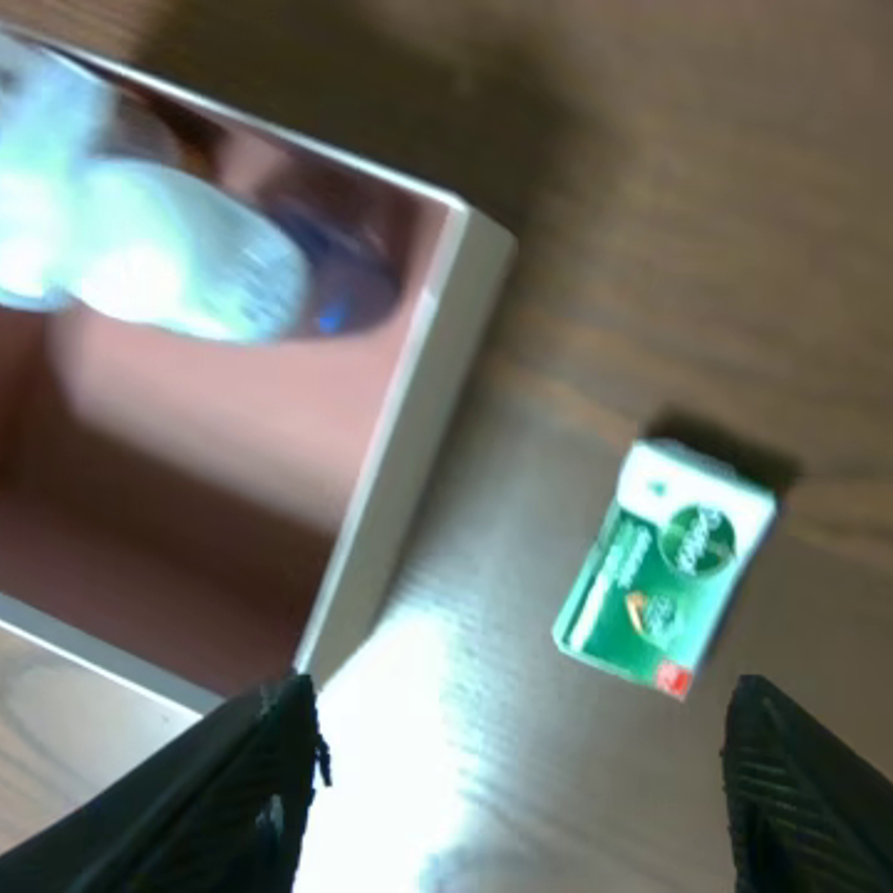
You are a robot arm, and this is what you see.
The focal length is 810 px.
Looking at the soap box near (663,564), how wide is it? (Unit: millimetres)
Roughly 53 mm.
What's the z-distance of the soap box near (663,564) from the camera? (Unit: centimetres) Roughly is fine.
Roughly 30 cm.
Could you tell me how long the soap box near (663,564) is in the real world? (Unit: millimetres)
Roughly 91 mm.
